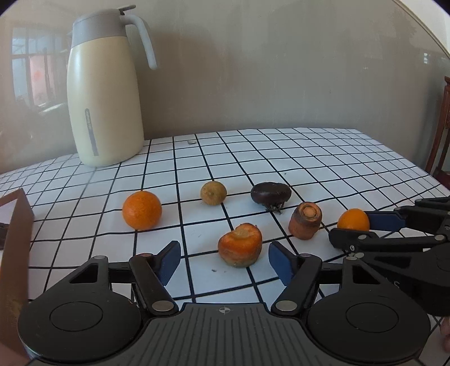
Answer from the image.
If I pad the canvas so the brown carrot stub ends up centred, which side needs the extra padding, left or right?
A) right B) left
A
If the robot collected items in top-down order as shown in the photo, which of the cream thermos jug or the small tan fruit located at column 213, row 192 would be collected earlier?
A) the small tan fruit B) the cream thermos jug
B
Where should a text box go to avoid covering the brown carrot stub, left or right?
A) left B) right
A
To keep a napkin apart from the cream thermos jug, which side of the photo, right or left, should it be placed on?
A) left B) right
B
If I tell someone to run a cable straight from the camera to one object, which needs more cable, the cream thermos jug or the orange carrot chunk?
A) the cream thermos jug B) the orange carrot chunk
A
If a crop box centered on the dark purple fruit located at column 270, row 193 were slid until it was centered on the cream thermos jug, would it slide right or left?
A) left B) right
A
